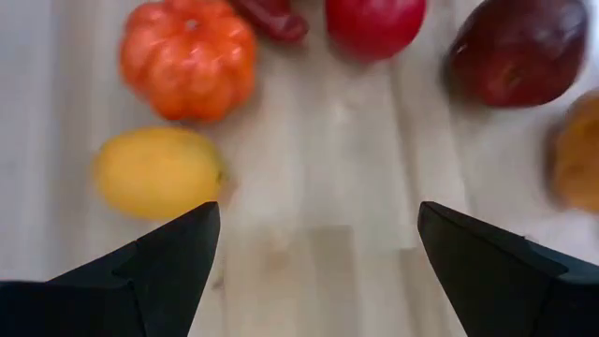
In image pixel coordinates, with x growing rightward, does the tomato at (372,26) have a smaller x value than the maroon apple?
Yes.
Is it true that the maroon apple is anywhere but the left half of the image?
Yes.
